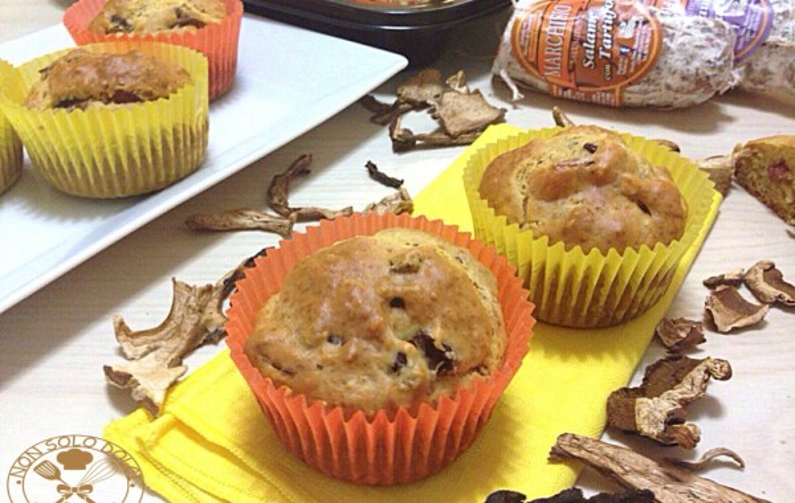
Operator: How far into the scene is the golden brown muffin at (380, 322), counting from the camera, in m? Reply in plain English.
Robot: That's 0.28 m.
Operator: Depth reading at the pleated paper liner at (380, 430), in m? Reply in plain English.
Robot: Depth: 0.27 m.
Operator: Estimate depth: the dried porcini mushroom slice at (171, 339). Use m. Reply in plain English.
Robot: 0.33 m from the camera.
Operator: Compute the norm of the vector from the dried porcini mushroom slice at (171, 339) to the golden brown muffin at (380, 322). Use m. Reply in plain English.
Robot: Straight line: 0.07 m.
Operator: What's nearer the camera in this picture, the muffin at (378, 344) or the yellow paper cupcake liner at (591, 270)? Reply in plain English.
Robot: It's the muffin.
